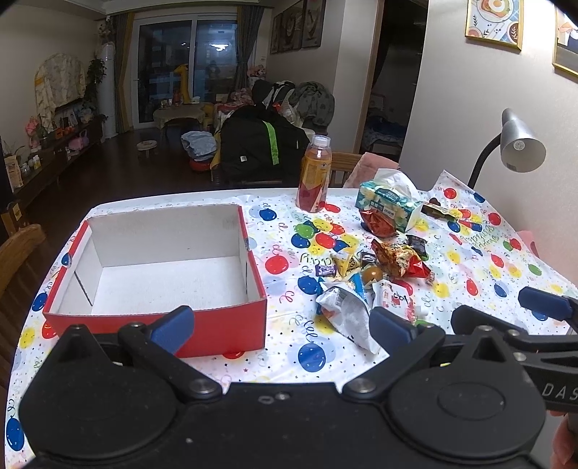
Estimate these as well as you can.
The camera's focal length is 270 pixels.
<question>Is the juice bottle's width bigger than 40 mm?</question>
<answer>yes</answer>
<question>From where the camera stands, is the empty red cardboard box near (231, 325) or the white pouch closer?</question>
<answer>empty red cardboard box</answer>
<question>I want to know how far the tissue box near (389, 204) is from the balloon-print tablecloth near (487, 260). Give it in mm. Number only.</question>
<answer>311</answer>
